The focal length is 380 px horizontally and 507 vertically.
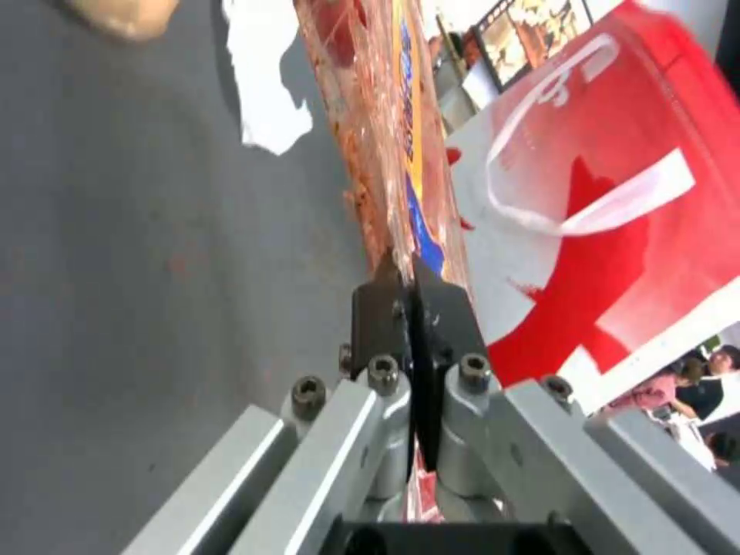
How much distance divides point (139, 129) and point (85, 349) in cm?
10.6

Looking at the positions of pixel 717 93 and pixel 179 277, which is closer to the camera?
pixel 179 277

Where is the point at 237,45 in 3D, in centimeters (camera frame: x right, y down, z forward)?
(-11.2, -14.6, 31.3)

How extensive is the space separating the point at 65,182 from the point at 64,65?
55mm

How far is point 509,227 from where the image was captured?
355 millimetres

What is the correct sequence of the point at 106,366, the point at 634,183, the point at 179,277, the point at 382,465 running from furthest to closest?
1. the point at 634,183
2. the point at 179,277
3. the point at 106,366
4. the point at 382,465

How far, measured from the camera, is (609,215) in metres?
0.304

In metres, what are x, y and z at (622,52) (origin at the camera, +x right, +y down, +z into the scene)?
(0.197, -0.131, 0.290)

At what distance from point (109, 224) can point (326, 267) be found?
6.08 inches

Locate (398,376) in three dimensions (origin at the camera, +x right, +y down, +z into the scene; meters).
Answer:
(0.007, 0.019, 0.095)

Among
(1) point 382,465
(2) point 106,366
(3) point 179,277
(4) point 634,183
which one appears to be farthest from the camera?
(4) point 634,183

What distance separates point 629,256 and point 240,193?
30.2cm

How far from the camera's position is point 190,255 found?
0.689 ft

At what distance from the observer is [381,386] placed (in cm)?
9.3

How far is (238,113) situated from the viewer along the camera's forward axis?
0.951 ft

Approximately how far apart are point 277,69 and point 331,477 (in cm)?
33.0

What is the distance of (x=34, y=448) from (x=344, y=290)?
210 mm

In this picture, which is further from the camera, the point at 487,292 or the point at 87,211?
the point at 487,292

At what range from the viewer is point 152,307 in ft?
0.599

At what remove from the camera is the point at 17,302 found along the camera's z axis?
0.467ft

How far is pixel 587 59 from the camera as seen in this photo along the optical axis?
31.3 centimetres

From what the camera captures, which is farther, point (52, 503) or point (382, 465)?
point (52, 503)

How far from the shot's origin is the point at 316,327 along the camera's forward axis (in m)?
0.267
